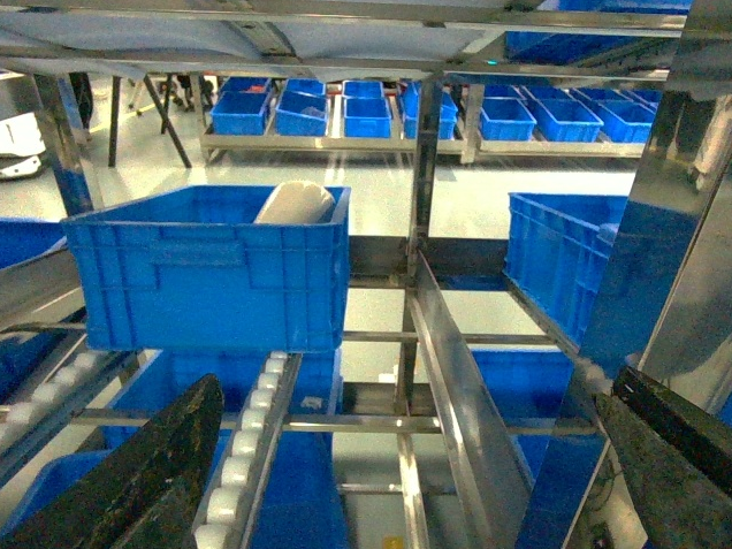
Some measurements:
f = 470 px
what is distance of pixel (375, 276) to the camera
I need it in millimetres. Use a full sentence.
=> The distance from the camera to pixel (375, 276) is 960 millimetres.
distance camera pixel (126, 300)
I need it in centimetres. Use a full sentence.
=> Pixel (126, 300) is at a depth of 54.2 centimetres.
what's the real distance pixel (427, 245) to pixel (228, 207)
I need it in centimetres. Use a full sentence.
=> The distance of pixel (427, 245) from pixel (228, 207) is about 39.9 centimetres.
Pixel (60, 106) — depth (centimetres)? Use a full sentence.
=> Pixel (60, 106) appears at a camera distance of 82.9 centimetres.
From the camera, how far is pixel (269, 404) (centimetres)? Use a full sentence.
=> In this image, the depth of pixel (269, 404) is roughly 49.5 centimetres.
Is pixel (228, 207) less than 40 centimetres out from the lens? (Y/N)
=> N
